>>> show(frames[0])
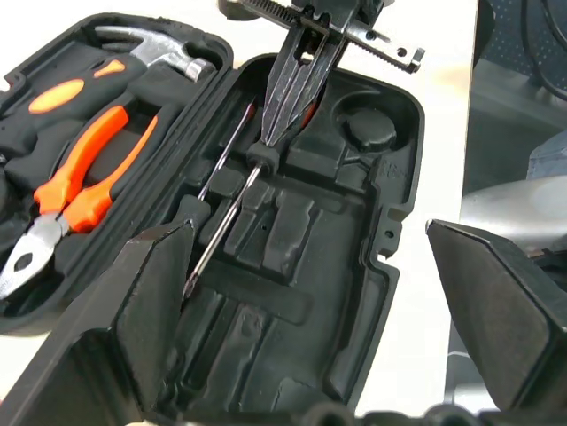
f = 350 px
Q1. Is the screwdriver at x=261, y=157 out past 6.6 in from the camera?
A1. yes

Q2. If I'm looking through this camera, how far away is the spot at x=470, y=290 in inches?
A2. 3.2 in

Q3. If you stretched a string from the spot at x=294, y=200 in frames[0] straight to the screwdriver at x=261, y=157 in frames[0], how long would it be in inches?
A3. 1.4 in

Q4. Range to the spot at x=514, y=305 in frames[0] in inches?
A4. 2.6 in

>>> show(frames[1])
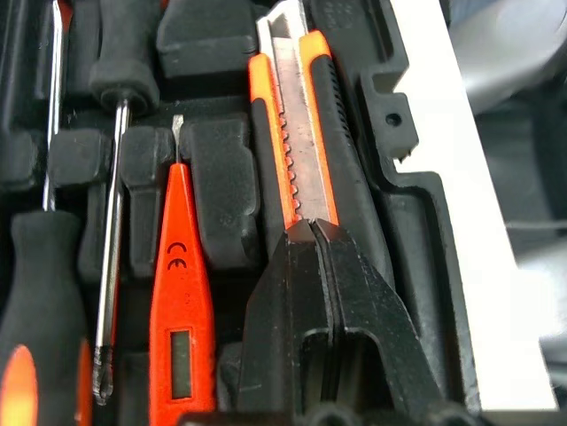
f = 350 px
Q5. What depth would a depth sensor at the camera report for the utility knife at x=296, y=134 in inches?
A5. 4.5 in

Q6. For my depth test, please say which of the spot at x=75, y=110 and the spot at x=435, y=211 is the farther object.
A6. the spot at x=75, y=110

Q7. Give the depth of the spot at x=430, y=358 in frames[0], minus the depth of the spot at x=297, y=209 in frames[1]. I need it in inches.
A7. 3.9 in

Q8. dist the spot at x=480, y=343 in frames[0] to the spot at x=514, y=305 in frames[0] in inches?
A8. 0.6 in

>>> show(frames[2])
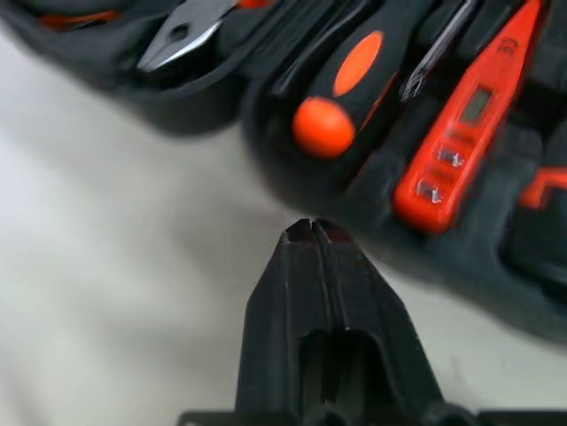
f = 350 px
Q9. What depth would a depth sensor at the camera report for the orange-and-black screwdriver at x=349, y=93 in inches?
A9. 4.7 in

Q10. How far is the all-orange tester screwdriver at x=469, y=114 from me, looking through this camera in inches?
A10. 4.6 in

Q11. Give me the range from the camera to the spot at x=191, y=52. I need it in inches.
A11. 5.3 in

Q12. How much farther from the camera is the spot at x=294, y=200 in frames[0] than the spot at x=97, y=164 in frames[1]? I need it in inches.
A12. 4.0 in

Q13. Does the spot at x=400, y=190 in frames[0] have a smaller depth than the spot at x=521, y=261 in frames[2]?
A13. no

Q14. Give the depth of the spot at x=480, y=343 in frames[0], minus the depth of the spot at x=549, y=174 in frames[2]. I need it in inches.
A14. -1.5 in

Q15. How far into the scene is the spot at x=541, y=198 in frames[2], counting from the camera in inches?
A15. 4.4 in

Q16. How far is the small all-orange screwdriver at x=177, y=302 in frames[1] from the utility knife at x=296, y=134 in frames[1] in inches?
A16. 2.5 in

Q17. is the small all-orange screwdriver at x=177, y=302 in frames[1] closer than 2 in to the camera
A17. no

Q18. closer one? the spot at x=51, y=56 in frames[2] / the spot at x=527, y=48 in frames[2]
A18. the spot at x=527, y=48 in frames[2]

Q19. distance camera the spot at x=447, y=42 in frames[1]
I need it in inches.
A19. 6.8 in

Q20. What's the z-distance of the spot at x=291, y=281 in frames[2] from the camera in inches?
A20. 2.7 in

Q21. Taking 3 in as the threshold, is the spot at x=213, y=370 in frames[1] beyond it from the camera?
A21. yes

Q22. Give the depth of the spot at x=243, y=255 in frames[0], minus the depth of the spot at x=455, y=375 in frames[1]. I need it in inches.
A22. 4.4 in

